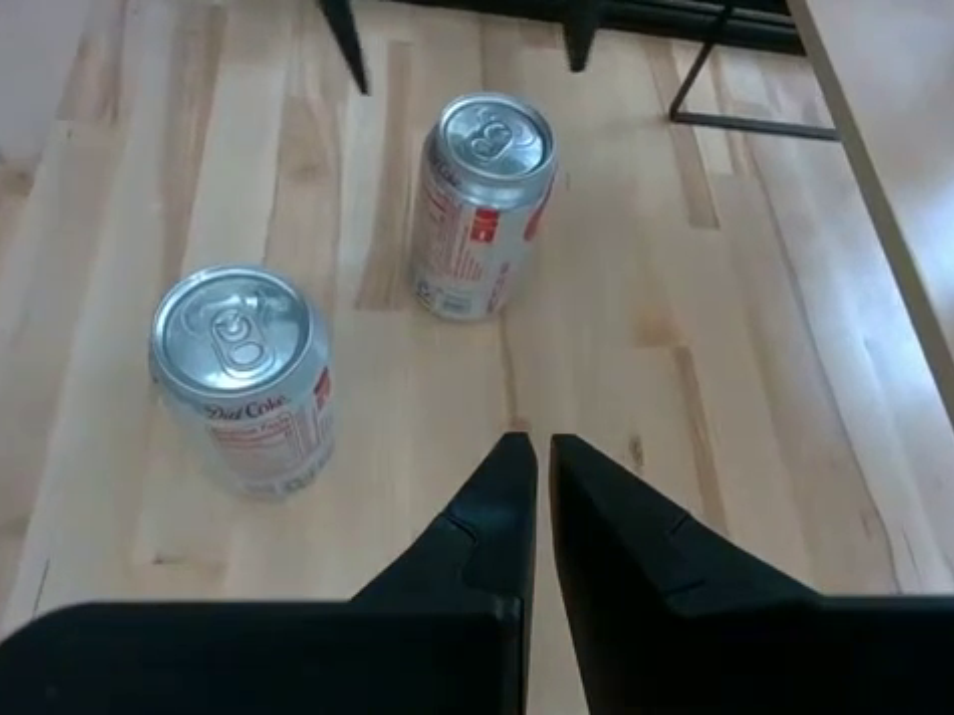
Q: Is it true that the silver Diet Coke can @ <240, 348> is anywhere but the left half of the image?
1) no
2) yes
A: 1) no
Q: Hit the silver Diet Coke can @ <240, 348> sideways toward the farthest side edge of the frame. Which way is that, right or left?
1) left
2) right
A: 2) right
